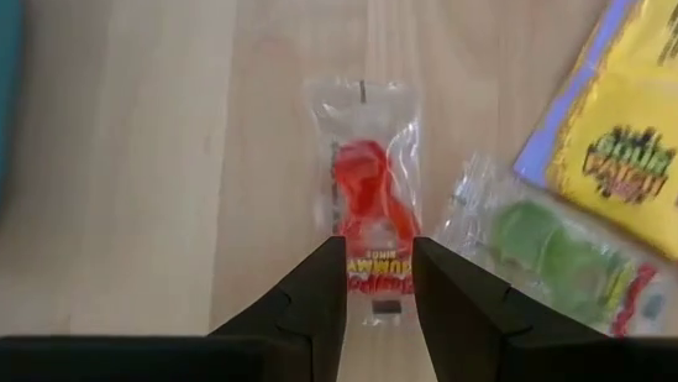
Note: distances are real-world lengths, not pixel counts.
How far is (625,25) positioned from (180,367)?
0.164 meters

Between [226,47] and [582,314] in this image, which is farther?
[226,47]

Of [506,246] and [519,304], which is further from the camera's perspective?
[506,246]

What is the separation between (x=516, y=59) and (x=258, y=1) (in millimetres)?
96

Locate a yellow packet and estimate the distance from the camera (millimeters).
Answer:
[650,156], 119 millimeters

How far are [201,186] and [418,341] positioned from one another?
8.8 cm

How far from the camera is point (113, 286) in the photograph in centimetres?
13.6

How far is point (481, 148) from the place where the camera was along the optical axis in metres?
0.134

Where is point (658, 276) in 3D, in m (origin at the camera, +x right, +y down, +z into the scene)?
(0.103, 0.027, 0.125)

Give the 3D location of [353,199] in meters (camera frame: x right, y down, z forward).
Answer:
(0.005, 0.003, 0.129)

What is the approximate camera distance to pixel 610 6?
0.135m

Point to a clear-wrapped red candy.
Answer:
(366,193)

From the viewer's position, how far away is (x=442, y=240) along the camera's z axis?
13.0 centimetres

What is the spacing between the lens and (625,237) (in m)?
0.126

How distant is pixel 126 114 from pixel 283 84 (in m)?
0.057

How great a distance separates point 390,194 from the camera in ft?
0.421

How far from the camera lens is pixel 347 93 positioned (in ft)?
0.459

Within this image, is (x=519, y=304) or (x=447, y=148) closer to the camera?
(x=519, y=304)

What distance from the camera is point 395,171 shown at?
0.439ft
